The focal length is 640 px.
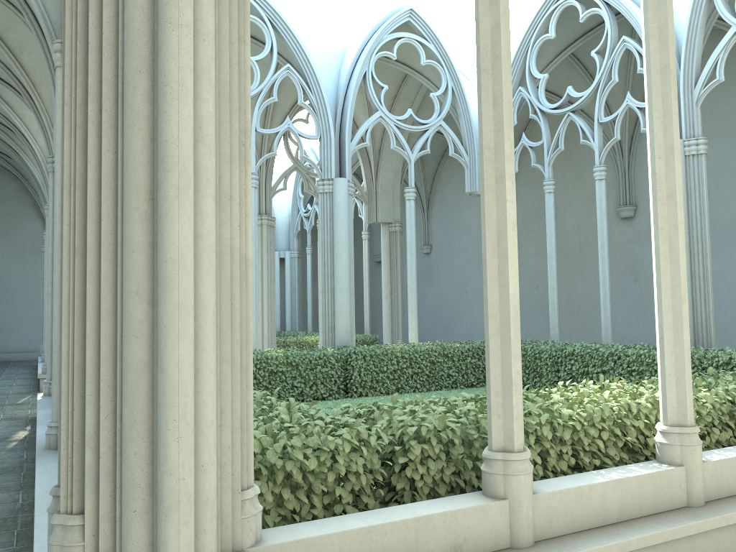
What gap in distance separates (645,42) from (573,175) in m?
14.3

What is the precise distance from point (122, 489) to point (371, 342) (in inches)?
626

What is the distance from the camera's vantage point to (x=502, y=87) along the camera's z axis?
3.22 meters

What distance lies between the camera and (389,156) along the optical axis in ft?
57.8

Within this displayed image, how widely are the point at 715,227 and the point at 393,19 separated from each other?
26.9 ft

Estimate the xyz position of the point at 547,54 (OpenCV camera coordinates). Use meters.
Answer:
(3.82, -4.73, 13.59)

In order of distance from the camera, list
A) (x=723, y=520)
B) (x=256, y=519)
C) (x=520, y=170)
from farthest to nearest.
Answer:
(x=520, y=170) → (x=723, y=520) → (x=256, y=519)

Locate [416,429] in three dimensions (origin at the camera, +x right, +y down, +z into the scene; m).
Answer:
(0.26, 0.82, 3.42)

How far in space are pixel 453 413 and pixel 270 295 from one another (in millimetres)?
12619

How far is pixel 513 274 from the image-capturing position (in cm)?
317

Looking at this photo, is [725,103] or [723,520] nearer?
[723,520]

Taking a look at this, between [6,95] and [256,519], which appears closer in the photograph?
[256,519]

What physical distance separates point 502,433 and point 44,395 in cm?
871

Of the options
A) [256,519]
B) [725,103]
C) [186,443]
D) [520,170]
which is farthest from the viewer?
[520,170]

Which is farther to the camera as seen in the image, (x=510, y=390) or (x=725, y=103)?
(x=725, y=103)

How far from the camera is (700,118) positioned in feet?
31.8

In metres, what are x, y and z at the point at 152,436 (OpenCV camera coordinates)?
(-0.75, 0.56, 2.21)

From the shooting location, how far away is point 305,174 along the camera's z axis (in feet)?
55.7

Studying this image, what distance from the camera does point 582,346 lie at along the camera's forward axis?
1117cm

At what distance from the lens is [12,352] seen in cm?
2458

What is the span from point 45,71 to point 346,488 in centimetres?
1343

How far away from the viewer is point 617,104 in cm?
1552

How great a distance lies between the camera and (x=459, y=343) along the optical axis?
12.2 meters
